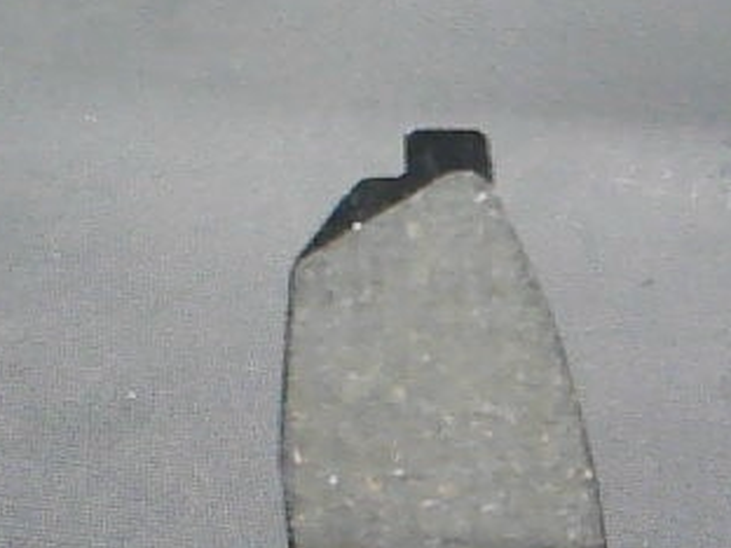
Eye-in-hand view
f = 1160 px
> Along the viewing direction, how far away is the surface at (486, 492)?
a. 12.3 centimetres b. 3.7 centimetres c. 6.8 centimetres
a. 12.3 centimetres
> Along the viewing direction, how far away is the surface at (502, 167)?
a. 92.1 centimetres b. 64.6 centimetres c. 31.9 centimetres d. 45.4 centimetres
b. 64.6 centimetres
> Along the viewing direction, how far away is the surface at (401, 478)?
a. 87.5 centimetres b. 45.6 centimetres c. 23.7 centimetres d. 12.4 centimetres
d. 12.4 centimetres
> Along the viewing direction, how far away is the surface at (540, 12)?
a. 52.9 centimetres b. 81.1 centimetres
b. 81.1 centimetres
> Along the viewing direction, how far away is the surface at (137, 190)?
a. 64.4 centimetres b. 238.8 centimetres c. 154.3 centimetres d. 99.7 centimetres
a. 64.4 centimetres
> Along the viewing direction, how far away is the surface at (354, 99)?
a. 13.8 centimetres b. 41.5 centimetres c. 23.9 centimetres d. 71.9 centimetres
d. 71.9 centimetres
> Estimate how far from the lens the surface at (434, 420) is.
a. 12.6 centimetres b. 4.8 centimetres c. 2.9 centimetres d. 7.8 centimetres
a. 12.6 centimetres
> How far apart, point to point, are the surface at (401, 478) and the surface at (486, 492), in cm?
0.9 centimetres
